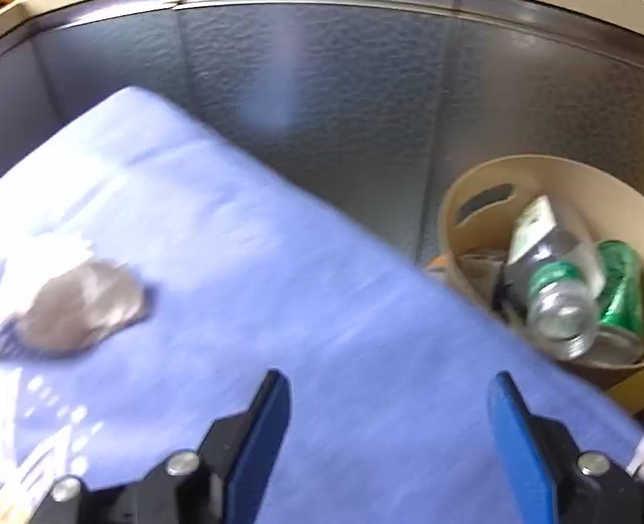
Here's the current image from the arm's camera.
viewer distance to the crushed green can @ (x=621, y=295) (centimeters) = 25
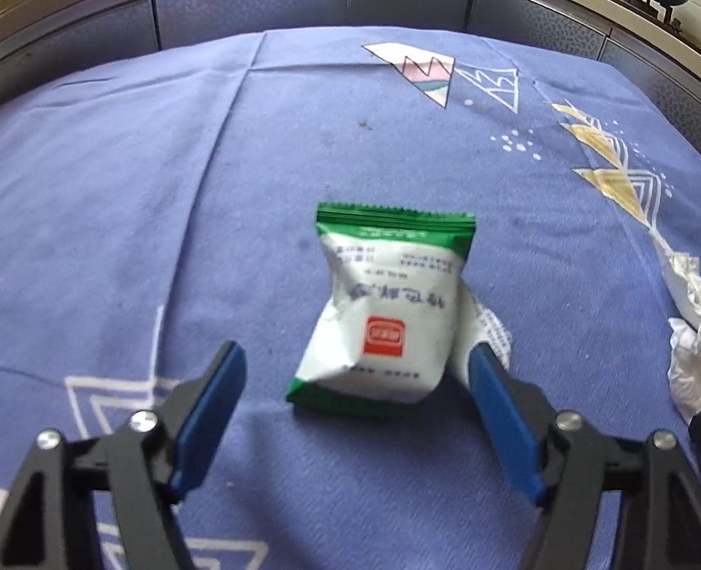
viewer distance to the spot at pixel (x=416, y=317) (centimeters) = 11
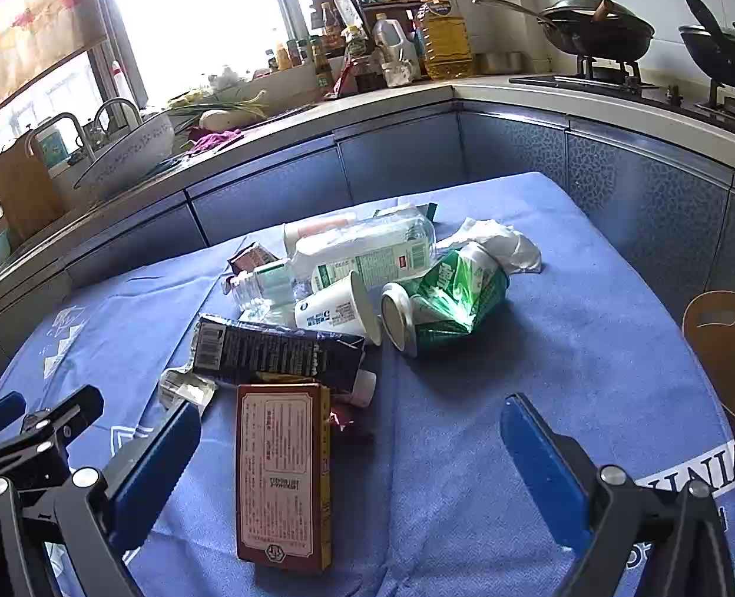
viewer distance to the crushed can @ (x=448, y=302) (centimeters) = 30
